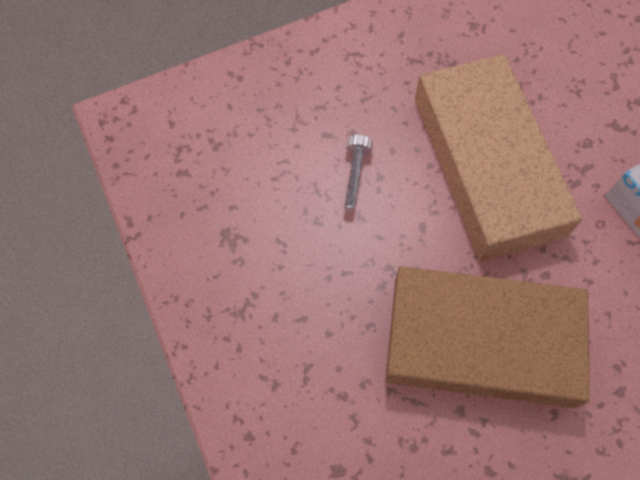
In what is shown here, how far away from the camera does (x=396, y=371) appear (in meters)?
0.30

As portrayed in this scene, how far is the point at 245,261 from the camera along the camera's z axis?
13.60 inches

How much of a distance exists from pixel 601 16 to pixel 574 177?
4.46 inches

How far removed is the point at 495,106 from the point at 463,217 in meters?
0.06

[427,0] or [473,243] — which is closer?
[473,243]

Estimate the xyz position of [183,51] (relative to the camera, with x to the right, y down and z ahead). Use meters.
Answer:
(-0.275, -0.379, 1.343)

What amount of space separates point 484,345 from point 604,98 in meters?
0.17

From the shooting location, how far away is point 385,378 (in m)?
0.32

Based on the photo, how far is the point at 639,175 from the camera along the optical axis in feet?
1.08

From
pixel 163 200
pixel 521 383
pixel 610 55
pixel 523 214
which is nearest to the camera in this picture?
pixel 521 383

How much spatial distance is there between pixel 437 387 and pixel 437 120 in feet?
0.45

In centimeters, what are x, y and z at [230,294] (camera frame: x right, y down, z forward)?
(-4.5, 2.8, 33.9)

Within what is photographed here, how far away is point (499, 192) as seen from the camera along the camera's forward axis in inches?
13.06

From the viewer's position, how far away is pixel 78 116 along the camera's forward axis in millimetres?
381

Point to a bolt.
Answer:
(358, 152)

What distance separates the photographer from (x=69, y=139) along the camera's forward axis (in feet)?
4.17

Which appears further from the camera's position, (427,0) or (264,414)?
(427,0)

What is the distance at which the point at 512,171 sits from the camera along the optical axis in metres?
0.34
